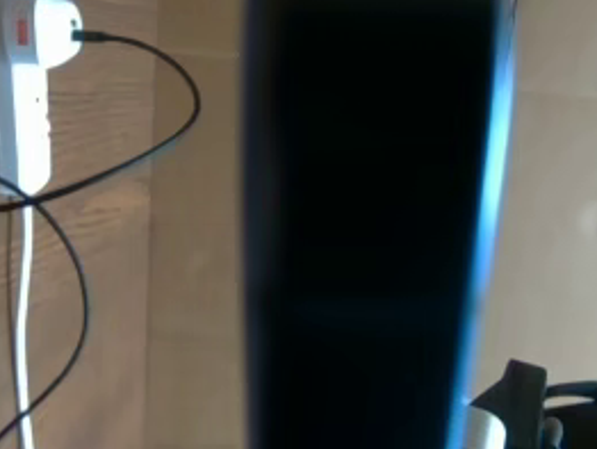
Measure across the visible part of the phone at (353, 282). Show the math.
True size: about 1.4 cm
Opposite edges: (244, 282), (477, 282)
Size in the image = 477 - 244 = 233 px
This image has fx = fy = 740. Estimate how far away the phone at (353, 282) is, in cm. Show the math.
Distance from the camera = focal length * true size / size in the image = 740 * 1.4 / 233 = 4.4 cm
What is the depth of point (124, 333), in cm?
96.0
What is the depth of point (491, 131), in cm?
4.3
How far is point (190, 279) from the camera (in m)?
1.05
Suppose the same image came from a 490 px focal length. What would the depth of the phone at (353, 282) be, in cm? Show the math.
Distance from the camera = focal length * true size / size in the image = 490 * 1.4 / 233 = 2.9 cm
